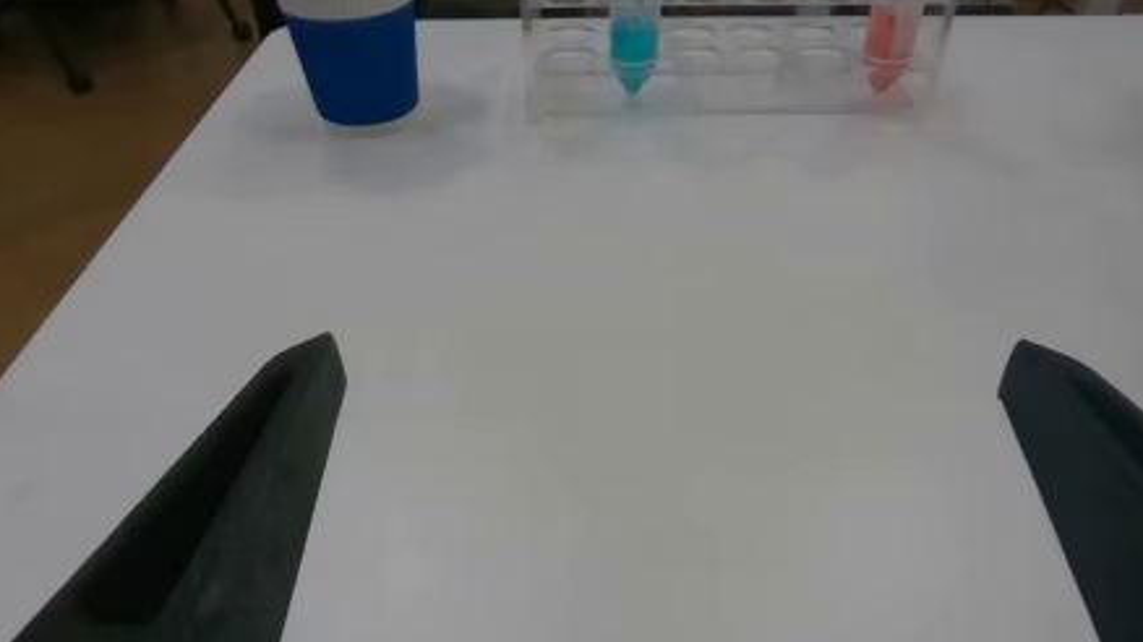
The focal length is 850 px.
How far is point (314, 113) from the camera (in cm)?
50.2
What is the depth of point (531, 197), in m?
0.433
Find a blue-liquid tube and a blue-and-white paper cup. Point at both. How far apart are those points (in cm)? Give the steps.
Blue-liquid tube: at (630, 1), depth ≈ 45.5 cm
Blue-and-white paper cup: at (322, 6), depth ≈ 42.4 cm
Difference in the image plane ≈ 15.8 cm
Depth difference = 45.5 − 42.4 = 3.1 cm
Distance = √(difference in the image plane² + depth difference²) = √(15.8² + 3.1²) = 16.1 cm
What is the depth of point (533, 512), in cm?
28.6
